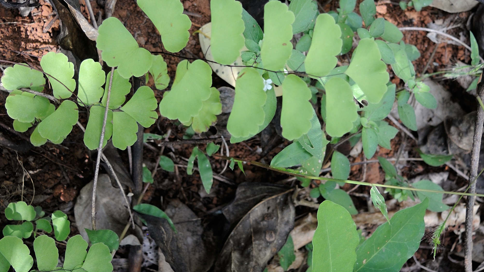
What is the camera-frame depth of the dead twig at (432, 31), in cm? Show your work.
Edge pixels: (398, 27), (471, 49)
Actual size across the line of sight ≈ 6.8 cm
Apparent size = √((471 - 398)² + (49 - 27)²) = 76 px
Focal length ≈ 500 px
Distance from the camera = focal length × actual size / apparent size = 500 × 6.8 / 76 = 44.7 cm
